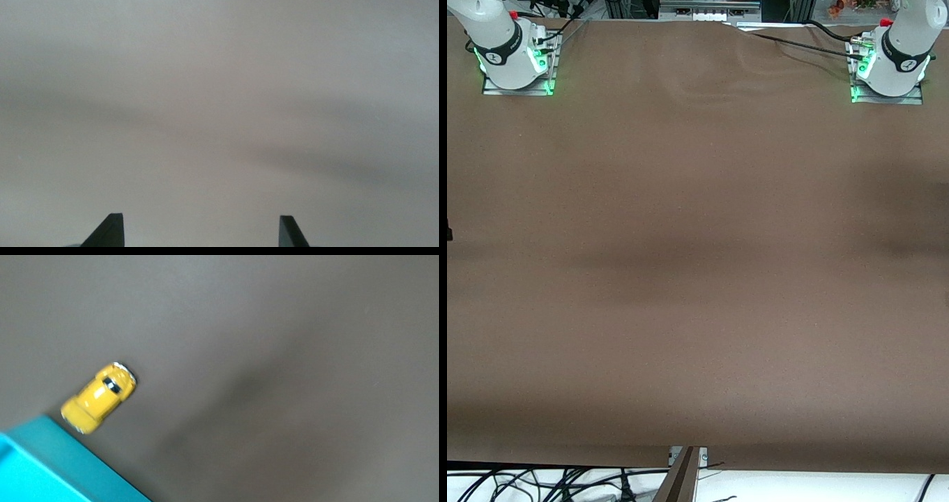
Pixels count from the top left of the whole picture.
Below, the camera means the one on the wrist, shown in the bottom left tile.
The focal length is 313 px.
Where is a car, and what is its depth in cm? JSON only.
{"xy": [98, 397], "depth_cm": 39.9}
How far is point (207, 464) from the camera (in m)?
0.48
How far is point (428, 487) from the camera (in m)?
0.55
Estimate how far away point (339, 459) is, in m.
0.50
